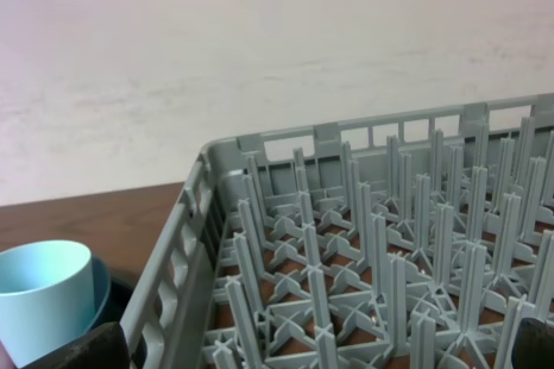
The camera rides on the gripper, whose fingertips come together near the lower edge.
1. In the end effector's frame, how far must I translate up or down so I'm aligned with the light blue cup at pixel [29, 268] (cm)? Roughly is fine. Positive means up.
-10
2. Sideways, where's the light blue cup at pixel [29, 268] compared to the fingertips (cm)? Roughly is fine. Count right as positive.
-23
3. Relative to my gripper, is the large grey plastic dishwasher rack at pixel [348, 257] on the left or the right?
right
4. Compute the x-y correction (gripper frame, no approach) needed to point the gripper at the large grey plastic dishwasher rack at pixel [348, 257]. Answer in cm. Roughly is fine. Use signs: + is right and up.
3, -13
